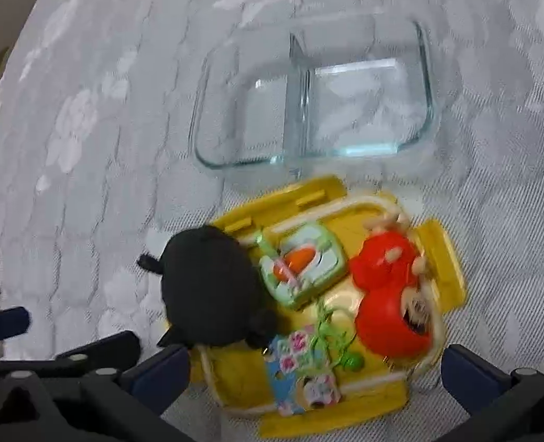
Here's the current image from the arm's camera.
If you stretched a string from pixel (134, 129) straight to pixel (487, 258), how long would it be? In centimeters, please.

About 37.1 centimeters, straight-line.

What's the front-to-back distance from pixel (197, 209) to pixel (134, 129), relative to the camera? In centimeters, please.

Close to 6.1 centimeters.

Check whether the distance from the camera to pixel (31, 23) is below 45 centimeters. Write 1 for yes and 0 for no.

0

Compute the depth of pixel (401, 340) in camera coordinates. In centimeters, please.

Close to 21.5 centimeters.

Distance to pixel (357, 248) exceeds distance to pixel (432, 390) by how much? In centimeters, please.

Roughly 4.3 centimeters.

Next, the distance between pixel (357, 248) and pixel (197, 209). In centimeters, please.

~15.0 centimeters

